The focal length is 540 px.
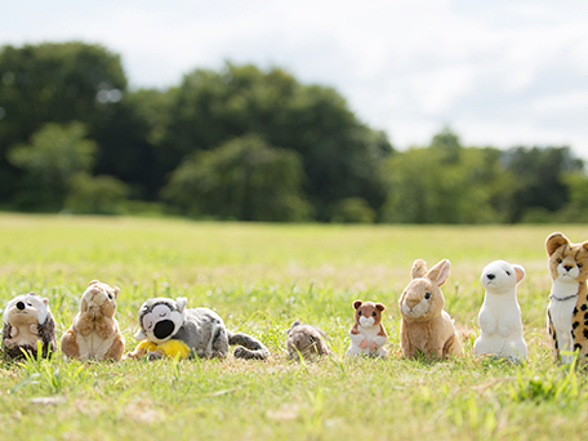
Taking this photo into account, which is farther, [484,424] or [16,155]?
[16,155]

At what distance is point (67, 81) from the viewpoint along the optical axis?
144ft

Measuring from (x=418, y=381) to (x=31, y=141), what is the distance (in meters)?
44.0

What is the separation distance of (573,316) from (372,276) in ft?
13.2

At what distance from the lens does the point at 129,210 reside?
1377 inches

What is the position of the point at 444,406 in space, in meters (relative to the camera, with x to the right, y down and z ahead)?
(0.68, 0.84, 2.45)

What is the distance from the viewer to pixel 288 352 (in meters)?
3.59

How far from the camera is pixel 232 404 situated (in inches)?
99.3

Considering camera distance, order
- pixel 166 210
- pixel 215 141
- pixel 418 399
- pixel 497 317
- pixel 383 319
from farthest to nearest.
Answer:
pixel 215 141 → pixel 166 210 → pixel 383 319 → pixel 497 317 → pixel 418 399

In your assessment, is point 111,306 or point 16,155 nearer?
point 111,306

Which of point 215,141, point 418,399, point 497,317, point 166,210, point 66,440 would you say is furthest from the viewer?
point 215,141

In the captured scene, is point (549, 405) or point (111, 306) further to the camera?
point (111, 306)

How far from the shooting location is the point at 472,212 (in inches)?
1738

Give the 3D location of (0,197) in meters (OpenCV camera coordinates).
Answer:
(-22.14, -1.70, 40.09)

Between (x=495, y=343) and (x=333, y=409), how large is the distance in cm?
137

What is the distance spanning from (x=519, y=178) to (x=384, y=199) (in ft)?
47.0

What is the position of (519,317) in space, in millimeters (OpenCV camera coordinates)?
(1369, 594, 3334)

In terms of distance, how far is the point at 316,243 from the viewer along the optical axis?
44.1 ft

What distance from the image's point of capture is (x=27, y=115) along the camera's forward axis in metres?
42.6

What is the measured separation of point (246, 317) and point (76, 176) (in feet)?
117

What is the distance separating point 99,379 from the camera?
2.88m

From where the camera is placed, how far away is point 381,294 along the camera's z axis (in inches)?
212

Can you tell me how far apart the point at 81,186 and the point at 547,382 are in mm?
36151
